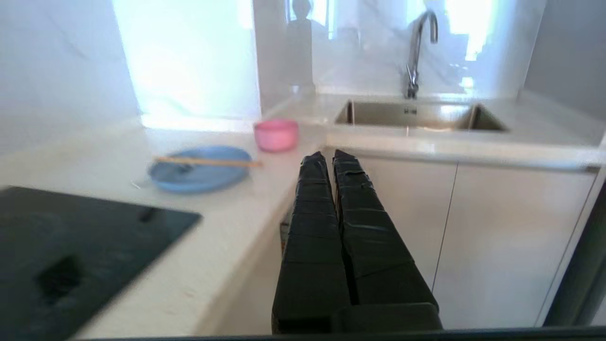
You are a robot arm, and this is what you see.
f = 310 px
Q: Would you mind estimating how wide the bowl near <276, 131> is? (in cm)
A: The bowl near <276, 131>: about 10.8 cm.
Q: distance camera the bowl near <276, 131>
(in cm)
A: It's about 81.1 cm away.
